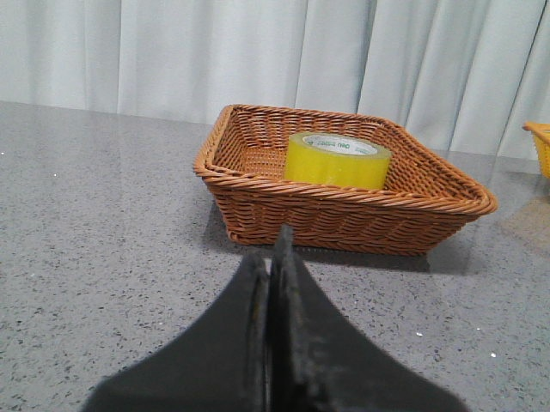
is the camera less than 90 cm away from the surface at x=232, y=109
Yep

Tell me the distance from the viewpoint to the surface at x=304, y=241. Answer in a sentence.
The depth is 35.1 cm.

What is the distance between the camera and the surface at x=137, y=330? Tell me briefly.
Roughly 24.4 cm.

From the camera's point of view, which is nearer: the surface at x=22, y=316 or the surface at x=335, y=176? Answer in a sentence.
The surface at x=22, y=316 is closer to the camera.

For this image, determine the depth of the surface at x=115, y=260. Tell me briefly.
Close to 31.0 cm.

